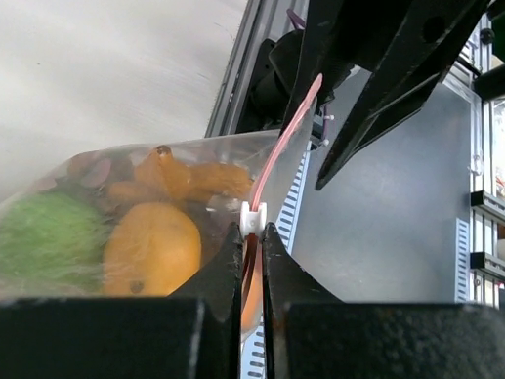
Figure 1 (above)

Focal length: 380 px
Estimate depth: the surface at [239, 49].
about 54.8 cm
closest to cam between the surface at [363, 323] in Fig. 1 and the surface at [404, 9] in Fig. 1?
the surface at [363, 323] in Fig. 1
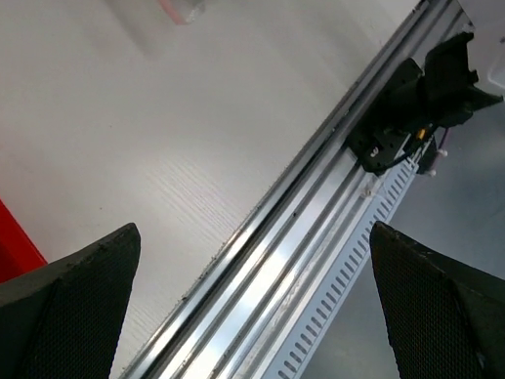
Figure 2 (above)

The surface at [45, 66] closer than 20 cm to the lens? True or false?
false
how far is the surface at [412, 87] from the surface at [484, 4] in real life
about 32.6 cm
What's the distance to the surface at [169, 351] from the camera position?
about 35.0 cm
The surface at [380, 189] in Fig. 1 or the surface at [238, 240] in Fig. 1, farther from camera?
the surface at [380, 189] in Fig. 1
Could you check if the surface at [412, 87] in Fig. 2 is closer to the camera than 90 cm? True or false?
true
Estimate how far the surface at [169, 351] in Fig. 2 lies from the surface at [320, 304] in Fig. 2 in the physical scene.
about 17.6 cm
